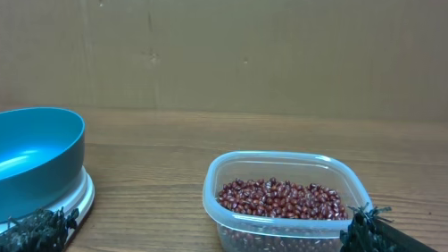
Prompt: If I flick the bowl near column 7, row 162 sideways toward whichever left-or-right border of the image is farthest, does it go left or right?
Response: Right

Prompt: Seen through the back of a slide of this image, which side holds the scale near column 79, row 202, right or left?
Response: Right

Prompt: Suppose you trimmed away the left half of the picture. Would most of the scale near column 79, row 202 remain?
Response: No

